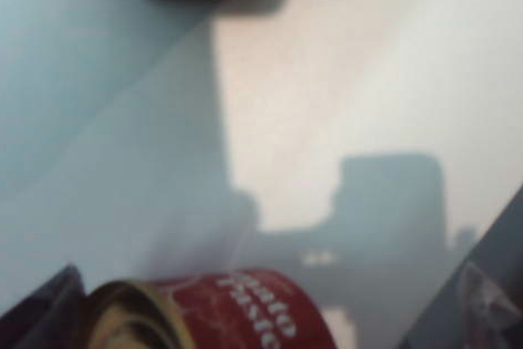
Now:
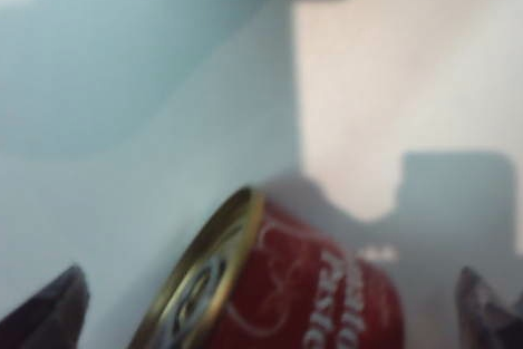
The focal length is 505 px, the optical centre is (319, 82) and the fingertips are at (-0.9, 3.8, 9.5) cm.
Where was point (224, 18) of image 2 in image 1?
[135, 59]
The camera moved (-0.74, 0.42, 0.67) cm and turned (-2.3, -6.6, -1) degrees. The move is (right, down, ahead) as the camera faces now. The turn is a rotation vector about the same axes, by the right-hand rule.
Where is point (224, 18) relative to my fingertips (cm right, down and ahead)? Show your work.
Match in image 1: (135, 59)
Lens distortion: small
Without the rotation = (135, 59) rotated by (2.3, 6.6, 1) degrees = (199, 37)
Disparity in x = 199 − 224 = -25 px
Pixels from centre = 199 − 319 = -120 px
Depth = (focal length × move right − pixels from centre × move ahead) ÷ disparity = (505 × (-0.74) − (-120) × 0.67) ÷ (-25) = (-373.7 − (-80.4)) ÷ (-25) = -293.3 ÷ (-25) = 11.7 cm
Right of the camera = (x − centre x) × depth ÷ focal length = (224 − 319) × 11.7 ÷ 505 = -2.2 cm
Down from the camera = (y − centre y) × depth ÷ focal length = (18 − 82) × 11.7 ÷ 505 = -1.5 cm
From the fingertips = (right, down, depth) − fingertips = (-2.2, -1.5, 11.7) − (-0.9, 3.8, 9.5) = (-1.3, -5.3, 2.2) cm
Is that point where the fingertips would close? no
